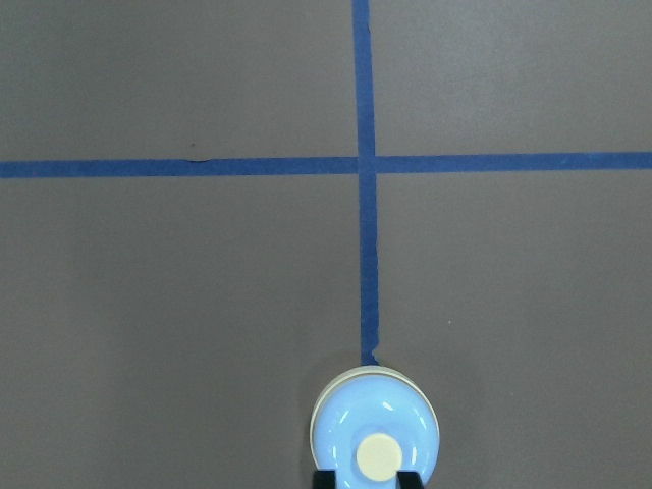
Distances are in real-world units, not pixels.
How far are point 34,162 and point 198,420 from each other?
17.0cm

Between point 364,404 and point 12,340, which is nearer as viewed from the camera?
point 364,404

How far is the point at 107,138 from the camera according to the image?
263 mm

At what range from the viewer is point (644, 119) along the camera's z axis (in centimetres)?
25.5

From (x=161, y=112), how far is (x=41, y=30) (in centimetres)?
9.0

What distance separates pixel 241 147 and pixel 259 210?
0.04m

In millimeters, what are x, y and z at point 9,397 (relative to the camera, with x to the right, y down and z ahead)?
(-170, 83, 251)

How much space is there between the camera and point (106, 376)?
0.821 feet

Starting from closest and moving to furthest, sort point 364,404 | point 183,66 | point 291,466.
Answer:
point 364,404 → point 291,466 → point 183,66

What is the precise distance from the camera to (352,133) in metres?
0.26

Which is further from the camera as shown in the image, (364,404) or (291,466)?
(291,466)

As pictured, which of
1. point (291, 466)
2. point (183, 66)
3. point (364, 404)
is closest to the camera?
point (364, 404)

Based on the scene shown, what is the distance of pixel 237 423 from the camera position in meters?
0.25

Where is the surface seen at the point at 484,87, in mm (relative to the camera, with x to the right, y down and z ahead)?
(87, -86, 260)

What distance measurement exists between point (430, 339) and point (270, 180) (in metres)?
0.12

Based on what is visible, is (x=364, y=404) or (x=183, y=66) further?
(x=183, y=66)

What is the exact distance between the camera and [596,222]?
251 mm

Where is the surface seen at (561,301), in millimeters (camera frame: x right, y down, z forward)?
(124, 31, 247)

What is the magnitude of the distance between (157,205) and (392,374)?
0.15 meters

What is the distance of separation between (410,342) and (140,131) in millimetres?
188

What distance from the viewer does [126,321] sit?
25.3cm

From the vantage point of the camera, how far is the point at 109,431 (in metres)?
0.25

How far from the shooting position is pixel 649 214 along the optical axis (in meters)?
0.25
